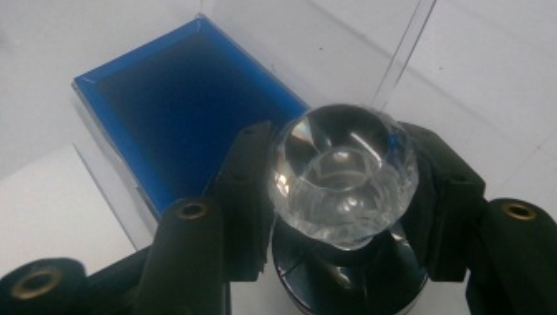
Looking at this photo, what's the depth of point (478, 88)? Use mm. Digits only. 196
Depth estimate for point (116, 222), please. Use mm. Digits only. 172
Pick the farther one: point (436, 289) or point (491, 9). point (491, 9)
